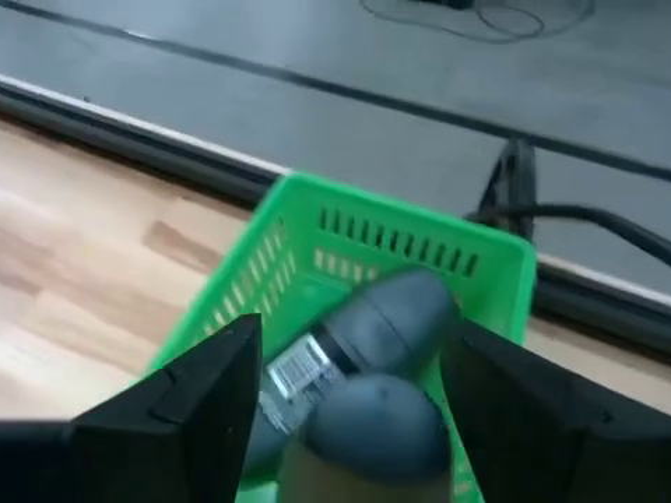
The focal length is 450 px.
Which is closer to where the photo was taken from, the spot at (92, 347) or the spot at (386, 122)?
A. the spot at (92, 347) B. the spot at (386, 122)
A. the spot at (92, 347)
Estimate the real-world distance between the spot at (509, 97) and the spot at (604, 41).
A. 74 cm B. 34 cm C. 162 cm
A. 74 cm
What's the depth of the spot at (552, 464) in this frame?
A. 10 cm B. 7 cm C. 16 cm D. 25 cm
B. 7 cm
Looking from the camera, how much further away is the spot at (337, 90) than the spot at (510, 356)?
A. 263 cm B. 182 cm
B. 182 cm
